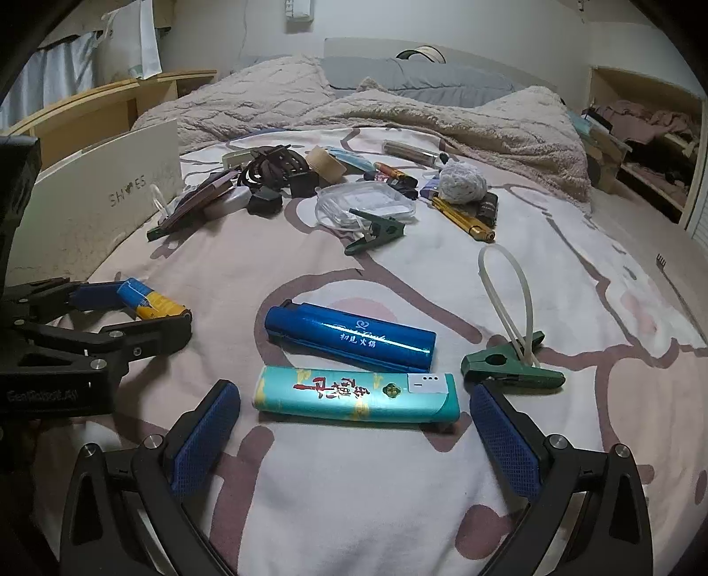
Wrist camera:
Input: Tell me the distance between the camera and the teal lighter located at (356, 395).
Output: 9.5 centimeters
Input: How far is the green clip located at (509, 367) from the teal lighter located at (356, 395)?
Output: 6.5 centimeters
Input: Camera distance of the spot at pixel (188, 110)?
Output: 47.4 centimeters
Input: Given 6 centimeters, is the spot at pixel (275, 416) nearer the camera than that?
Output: no
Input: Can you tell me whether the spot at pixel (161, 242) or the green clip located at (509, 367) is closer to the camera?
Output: the green clip located at (509, 367)
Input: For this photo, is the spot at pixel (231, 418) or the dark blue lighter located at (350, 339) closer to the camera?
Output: the spot at pixel (231, 418)
